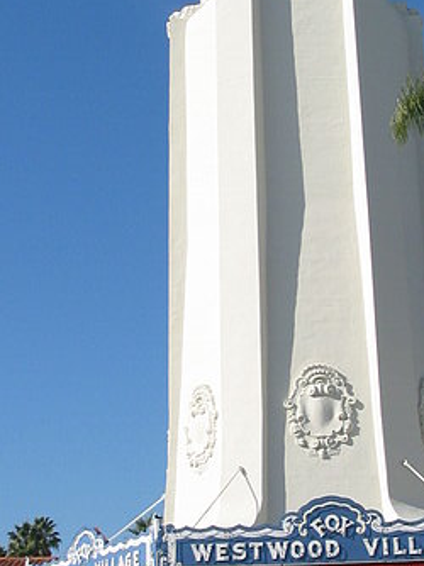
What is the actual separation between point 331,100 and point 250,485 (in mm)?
11561

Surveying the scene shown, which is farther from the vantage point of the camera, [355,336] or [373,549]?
[355,336]

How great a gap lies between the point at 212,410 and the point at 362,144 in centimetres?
865

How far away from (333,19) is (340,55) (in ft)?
3.91

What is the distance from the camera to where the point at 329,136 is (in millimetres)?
38453

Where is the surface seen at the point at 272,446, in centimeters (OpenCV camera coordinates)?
(161, 435, 3560)

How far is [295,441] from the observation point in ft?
117

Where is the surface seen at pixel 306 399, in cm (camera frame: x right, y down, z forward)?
(255, 313, 3599)

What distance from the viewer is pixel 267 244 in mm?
37365

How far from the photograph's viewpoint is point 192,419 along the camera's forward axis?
3758cm

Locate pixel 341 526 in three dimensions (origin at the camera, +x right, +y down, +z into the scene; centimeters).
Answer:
(291, 544, 2991)

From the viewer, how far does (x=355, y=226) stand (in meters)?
37.6

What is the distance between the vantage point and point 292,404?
35.9 m

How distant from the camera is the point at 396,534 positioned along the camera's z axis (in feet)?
98.3

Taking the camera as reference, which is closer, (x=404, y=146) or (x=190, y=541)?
(x=190, y=541)

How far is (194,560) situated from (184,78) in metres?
17.4

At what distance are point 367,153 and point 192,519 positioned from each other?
11353 mm

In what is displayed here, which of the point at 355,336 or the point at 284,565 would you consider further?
the point at 355,336

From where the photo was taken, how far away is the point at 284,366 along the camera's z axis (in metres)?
36.3

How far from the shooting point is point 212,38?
4057 cm

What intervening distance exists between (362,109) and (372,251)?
4330 mm
